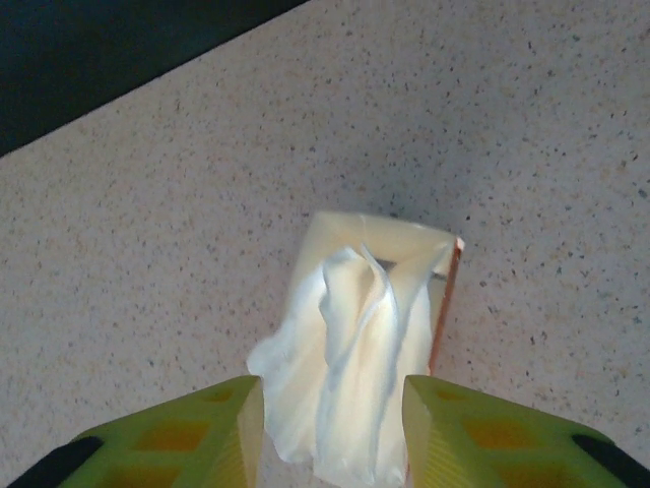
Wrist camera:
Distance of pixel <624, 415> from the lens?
I'd estimate 7.8 inches.
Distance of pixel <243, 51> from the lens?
I'd estimate 12.0 inches.
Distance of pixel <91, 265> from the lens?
I'd estimate 11.8 inches.
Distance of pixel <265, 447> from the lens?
I'd estimate 9.4 inches.
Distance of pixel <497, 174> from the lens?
I'd estimate 9.4 inches.
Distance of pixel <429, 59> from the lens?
I'd estimate 10.5 inches.
